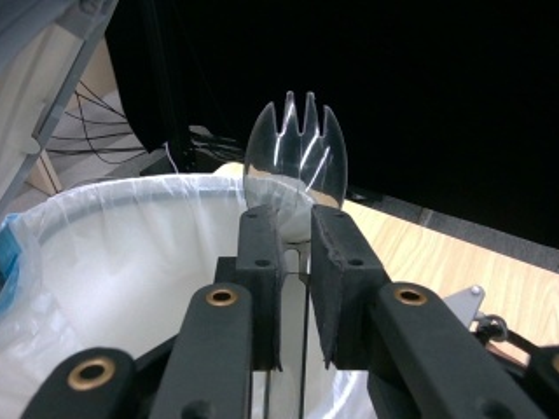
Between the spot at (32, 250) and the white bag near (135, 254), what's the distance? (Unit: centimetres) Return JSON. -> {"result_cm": 9.3}
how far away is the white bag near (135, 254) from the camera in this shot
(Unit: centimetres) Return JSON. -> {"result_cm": 30.6}
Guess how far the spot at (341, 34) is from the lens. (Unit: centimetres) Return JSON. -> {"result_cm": 113.3}
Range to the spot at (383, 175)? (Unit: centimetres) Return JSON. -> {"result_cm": 135.7}
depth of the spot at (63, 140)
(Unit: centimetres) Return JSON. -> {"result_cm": 198.6}
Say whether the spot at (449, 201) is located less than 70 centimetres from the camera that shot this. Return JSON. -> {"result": false}
